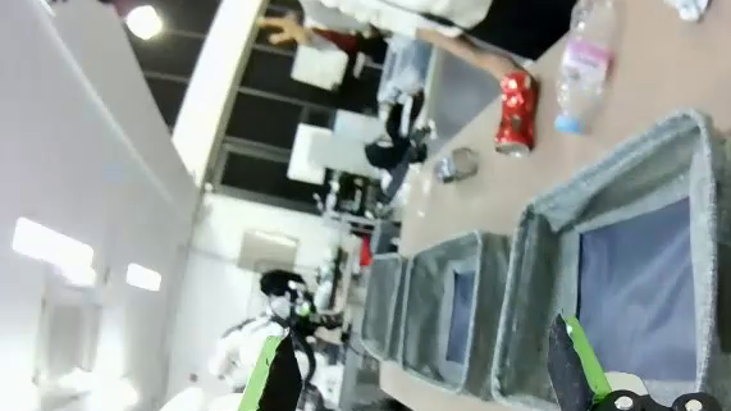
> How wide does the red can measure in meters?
0.050
